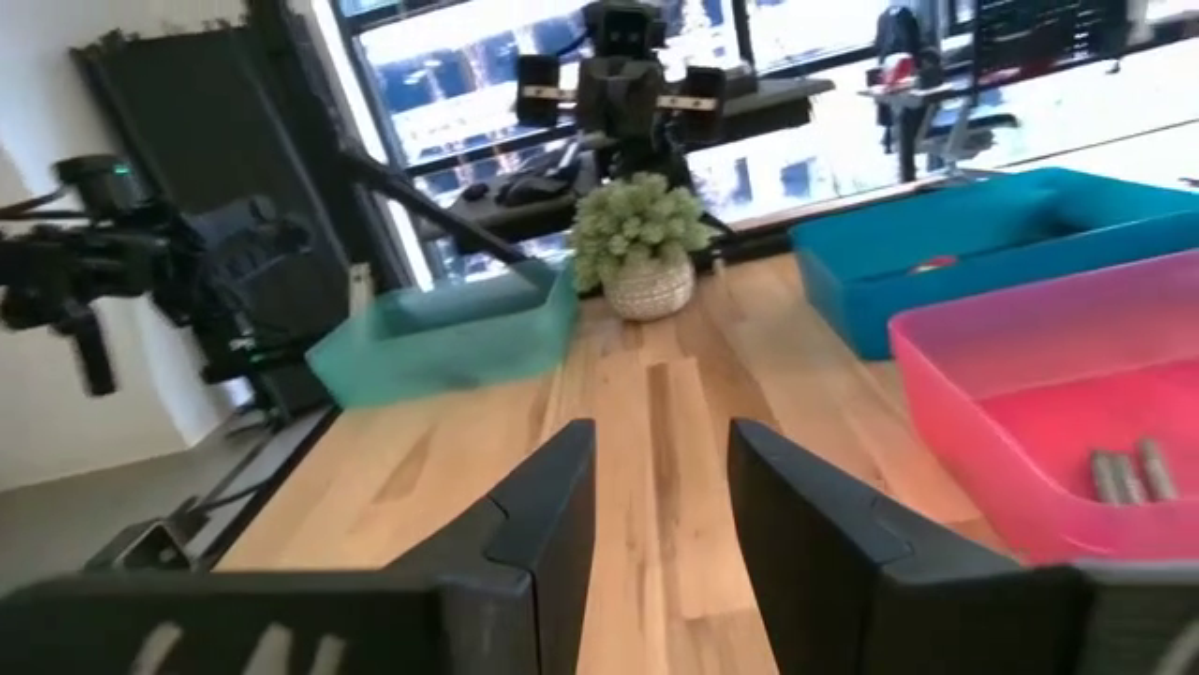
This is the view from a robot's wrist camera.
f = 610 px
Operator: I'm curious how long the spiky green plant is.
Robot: ~133 millimeters.
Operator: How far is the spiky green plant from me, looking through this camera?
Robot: ~584 millimeters.
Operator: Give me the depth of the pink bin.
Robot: ~380 millimeters.
